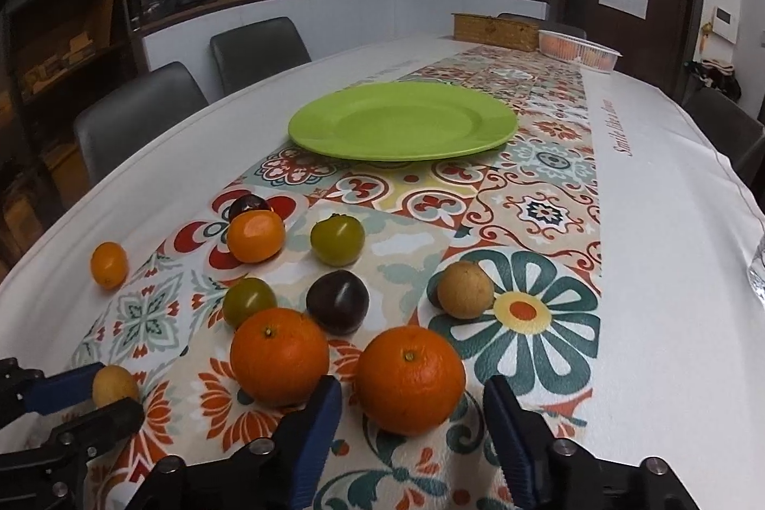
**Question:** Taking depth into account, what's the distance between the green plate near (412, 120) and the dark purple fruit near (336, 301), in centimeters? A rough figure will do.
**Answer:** It comes to 24 centimeters.

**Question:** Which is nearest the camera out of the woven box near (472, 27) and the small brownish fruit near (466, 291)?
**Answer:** The small brownish fruit is closer.

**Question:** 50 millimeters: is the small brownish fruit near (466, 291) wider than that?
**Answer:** No

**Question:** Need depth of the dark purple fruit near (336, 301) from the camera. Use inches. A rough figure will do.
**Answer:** 5 inches, roughly.

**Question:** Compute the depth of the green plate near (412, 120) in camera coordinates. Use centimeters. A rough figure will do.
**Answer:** 30 centimeters from the camera.

